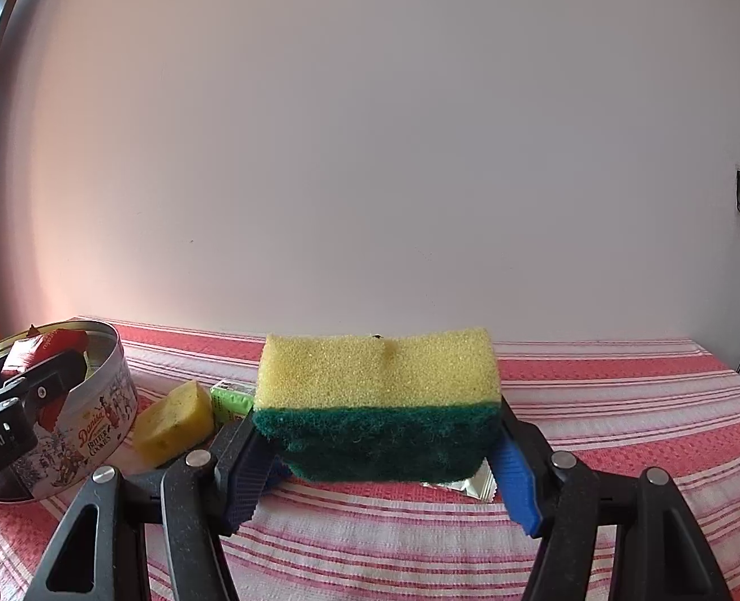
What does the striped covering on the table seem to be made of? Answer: Woven fabric
Now find how far the spot at (122, 414) is from the spot at (377, 281). I need it in metres. Answer: ~0.329 m
what is distance of the sponge at (378, 394) to the camera
I need it in metres. Answer: ~0.093 m
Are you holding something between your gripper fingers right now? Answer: Yes, something is held between my gripper fingers.
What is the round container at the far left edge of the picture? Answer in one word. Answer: Tin
i need the depth for the spot at (536, 195)
I need it in metres. Answer: ~0.385 m
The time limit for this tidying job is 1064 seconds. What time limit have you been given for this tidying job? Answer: 1064 seconds
What distance is the spot at (122, 414) from the camera at? I need it in metres. Answer: ~0.247 m
